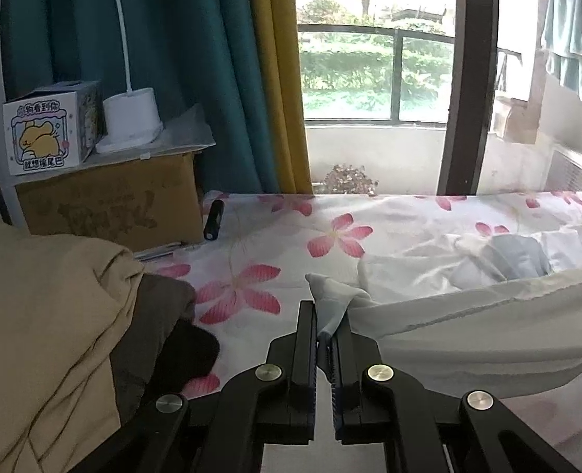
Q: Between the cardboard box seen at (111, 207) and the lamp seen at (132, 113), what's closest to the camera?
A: The cardboard box.
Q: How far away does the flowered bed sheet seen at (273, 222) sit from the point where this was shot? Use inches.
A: About 18.5 inches.
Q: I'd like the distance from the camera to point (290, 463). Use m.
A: About 0.192 meters.
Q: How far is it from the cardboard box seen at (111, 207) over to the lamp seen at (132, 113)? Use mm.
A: About 172 millimeters.
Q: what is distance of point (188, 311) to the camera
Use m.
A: About 0.310 meters.
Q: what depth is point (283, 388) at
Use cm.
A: About 7.4 centimeters.
